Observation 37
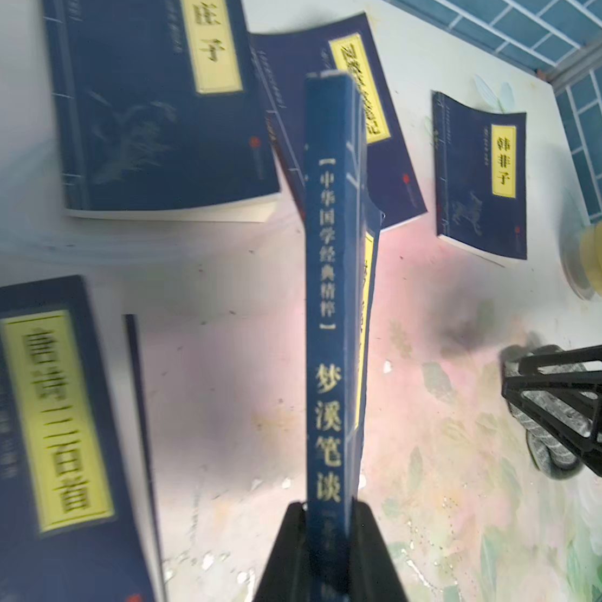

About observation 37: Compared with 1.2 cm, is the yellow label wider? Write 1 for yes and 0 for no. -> 1
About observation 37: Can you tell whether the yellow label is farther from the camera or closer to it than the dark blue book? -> closer
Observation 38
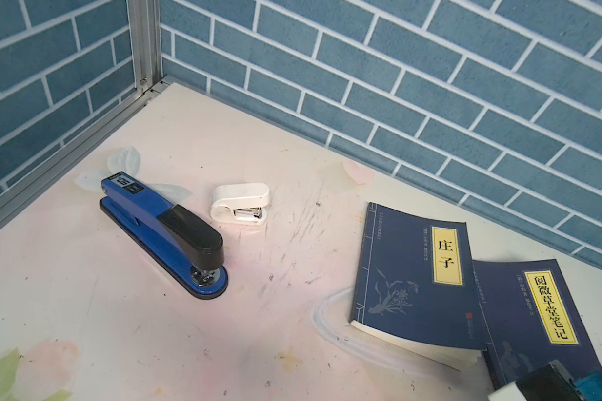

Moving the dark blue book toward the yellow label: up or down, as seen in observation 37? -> down
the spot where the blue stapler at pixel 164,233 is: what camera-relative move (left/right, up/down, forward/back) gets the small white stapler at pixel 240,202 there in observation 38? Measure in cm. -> 5.9 cm left, 3.3 cm down and 5.8 cm back
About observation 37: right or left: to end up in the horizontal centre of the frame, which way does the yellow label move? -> right
